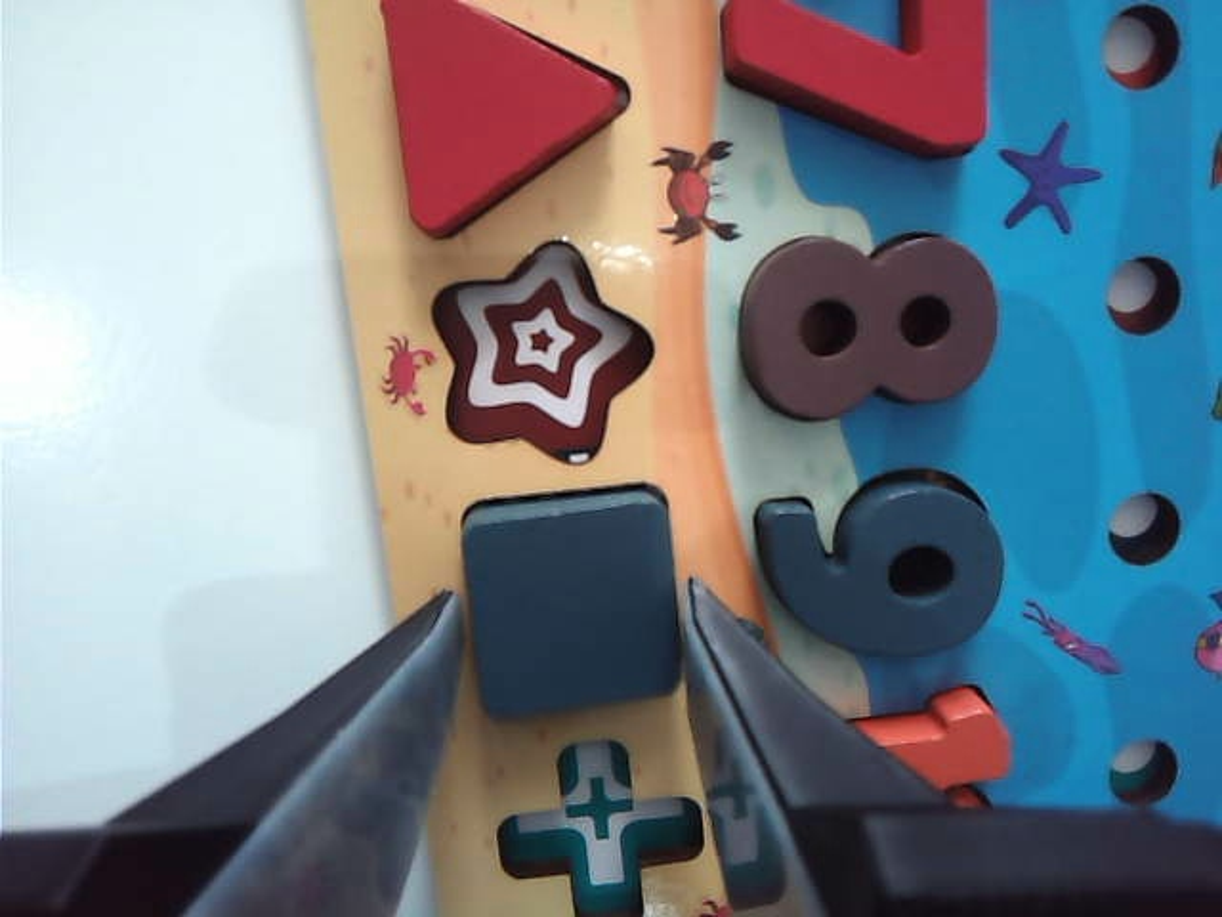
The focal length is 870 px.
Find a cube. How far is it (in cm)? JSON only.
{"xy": [571, 600], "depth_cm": 12.7}
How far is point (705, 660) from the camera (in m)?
0.104
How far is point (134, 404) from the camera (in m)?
0.130
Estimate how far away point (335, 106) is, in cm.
12.8
